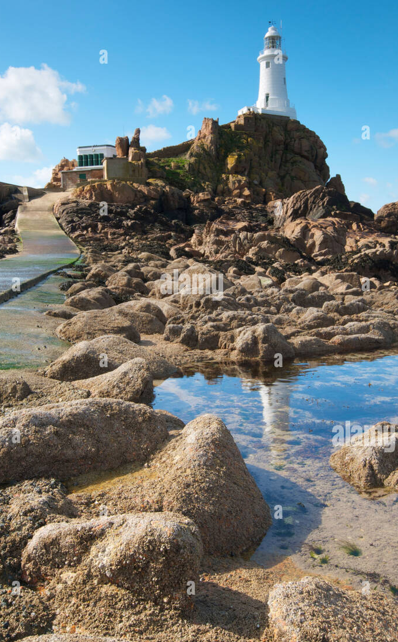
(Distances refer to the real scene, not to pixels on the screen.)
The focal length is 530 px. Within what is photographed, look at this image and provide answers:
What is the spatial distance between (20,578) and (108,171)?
4815 cm

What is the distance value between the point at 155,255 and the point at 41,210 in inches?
818

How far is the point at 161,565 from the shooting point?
3.08 metres

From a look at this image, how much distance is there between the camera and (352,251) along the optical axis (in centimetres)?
2862

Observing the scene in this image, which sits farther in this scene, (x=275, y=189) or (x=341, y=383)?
(x=275, y=189)

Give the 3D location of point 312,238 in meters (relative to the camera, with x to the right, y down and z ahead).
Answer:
(6.56, -4.77, 30.45)

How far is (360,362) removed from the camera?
11.1 meters

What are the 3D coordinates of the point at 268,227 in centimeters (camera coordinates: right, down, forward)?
(476, -638, 3584)

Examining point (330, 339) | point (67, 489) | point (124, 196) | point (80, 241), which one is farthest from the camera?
point (124, 196)

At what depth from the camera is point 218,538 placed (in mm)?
4078

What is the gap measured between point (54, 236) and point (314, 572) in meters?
33.4

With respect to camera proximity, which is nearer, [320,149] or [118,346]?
[118,346]

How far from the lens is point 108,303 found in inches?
563

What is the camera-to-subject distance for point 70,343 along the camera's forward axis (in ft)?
32.5

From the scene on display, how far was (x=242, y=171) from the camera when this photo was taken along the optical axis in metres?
54.2

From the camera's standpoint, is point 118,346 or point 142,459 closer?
point 142,459

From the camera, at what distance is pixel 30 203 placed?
45.3m

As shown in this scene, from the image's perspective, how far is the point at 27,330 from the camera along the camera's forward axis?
10.3 meters

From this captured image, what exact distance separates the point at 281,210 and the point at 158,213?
1089cm

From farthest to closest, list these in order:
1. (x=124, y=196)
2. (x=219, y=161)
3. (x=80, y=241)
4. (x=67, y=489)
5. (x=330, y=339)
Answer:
(x=219, y=161) → (x=124, y=196) → (x=80, y=241) → (x=330, y=339) → (x=67, y=489)

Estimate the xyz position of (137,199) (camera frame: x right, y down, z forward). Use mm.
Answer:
(-5169, -10173, 43832)

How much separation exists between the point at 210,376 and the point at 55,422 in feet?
16.9

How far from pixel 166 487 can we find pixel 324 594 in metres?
1.57
